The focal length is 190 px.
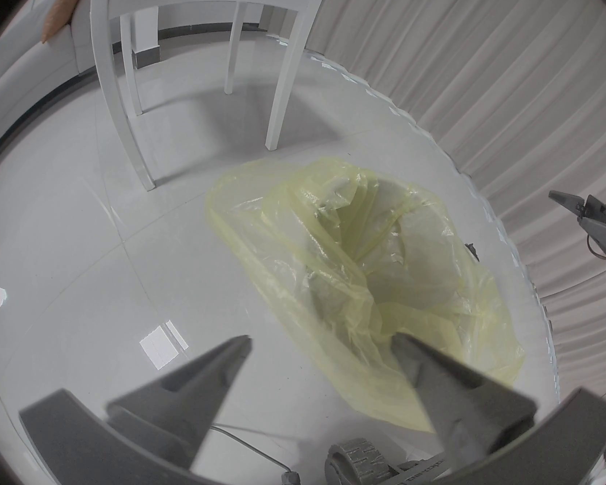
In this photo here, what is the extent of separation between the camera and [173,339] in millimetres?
269

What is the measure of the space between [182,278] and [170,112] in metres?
0.564

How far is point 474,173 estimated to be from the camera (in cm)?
89.4

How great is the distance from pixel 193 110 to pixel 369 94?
3.571ft

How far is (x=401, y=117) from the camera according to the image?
985mm

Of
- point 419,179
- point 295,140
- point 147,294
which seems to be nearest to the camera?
point 147,294

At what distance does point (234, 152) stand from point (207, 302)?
0.381 metres

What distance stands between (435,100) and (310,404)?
1.481 metres

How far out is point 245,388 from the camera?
0.877ft

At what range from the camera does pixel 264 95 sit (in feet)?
2.085

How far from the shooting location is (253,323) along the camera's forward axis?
0.321 meters

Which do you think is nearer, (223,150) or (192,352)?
(192,352)

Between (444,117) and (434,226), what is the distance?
3.931ft

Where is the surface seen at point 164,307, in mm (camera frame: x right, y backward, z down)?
(-249, -285, 115)

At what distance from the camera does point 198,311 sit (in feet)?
0.991

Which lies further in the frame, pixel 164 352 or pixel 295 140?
pixel 295 140

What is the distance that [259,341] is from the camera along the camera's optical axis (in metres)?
0.310

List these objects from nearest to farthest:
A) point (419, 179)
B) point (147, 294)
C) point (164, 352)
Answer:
point (164, 352) < point (147, 294) < point (419, 179)

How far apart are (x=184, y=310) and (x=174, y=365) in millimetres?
101

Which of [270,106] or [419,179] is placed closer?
[270,106]

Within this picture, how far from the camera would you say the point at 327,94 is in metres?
0.791

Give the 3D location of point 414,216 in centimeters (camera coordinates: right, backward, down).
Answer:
(15.0, -22.8, -3.6)

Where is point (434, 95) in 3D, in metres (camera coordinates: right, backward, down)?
(0.773, -0.793, -0.899)
